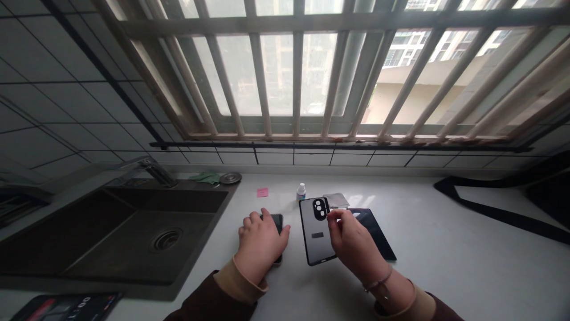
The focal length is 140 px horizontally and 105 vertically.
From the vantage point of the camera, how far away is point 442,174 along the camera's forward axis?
1.850ft

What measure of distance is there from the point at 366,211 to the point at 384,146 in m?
0.303

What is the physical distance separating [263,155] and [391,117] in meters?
0.481

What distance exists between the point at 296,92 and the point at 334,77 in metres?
0.109

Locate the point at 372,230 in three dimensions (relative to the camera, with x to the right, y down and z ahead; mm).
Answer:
(226, 250, 388)

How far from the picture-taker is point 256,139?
52.5 cm

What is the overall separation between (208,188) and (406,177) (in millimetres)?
791

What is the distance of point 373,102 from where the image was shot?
2490 mm

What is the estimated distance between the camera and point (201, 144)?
0.542 m

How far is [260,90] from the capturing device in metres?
0.411

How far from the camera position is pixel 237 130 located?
0.512 m

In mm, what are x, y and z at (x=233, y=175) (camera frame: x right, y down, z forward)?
(-232, 78, 597)

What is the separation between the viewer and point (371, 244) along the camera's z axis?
10.59 inches

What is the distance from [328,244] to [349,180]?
33.8cm

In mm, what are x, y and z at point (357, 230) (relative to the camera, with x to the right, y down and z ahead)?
(132, 178, 277)

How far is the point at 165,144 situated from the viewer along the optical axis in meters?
0.544

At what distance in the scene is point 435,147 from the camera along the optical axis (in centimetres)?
50.8
